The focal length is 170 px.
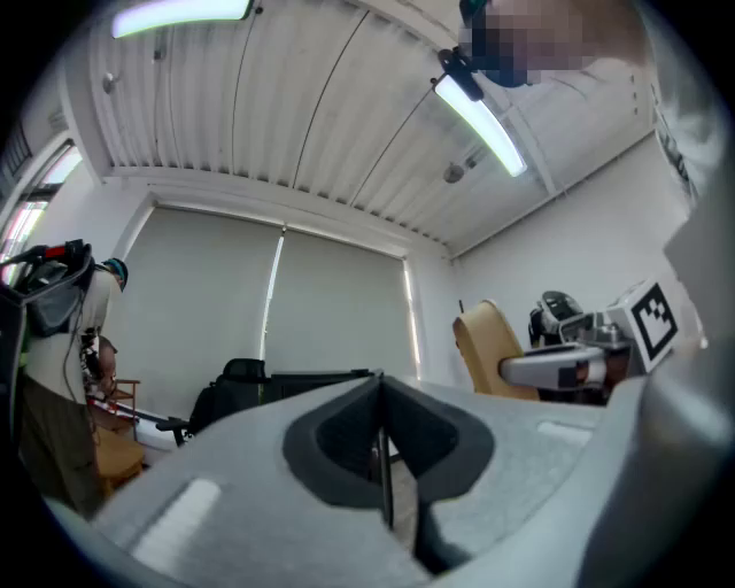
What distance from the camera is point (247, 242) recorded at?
1.588 metres

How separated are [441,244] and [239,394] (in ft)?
10.743

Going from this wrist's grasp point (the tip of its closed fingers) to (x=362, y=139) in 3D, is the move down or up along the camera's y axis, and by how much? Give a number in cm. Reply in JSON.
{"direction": "up", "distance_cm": 146.0}

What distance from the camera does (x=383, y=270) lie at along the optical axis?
233.3cm

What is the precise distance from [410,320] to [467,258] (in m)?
1.565

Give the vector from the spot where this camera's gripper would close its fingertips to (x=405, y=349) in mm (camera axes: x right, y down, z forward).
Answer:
(421, 662, 1953)

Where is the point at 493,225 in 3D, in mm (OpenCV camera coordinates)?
(1863, -1017, 2237)

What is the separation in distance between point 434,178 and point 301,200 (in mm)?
1536

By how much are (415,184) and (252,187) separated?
182.8cm

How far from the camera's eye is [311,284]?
5.858ft

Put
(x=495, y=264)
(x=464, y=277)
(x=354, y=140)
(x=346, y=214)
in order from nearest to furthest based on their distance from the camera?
(x=354, y=140)
(x=346, y=214)
(x=495, y=264)
(x=464, y=277)

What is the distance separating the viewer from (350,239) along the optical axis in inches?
86.22

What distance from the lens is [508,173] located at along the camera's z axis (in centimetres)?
149.3

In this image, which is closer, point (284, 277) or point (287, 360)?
point (287, 360)

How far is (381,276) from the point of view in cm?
228.5

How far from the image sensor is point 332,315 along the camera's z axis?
5.843ft

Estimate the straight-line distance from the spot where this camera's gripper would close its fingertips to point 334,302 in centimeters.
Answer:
177.9

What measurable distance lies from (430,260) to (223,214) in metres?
2.835

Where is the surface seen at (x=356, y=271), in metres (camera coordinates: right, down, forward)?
(-0.181, -0.253, 2.118)

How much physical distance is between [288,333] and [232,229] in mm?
1314

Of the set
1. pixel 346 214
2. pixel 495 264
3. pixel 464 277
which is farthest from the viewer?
pixel 464 277

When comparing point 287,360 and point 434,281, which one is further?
point 434,281

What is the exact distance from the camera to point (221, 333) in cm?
122.6

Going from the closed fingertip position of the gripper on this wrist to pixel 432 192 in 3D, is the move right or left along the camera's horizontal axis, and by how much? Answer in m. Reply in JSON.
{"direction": "right", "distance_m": 0.733}

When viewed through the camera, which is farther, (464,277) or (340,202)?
(464,277)

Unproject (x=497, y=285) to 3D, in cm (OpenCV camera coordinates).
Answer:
(187.2, -9.9, 223.5)

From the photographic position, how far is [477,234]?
244.9 centimetres
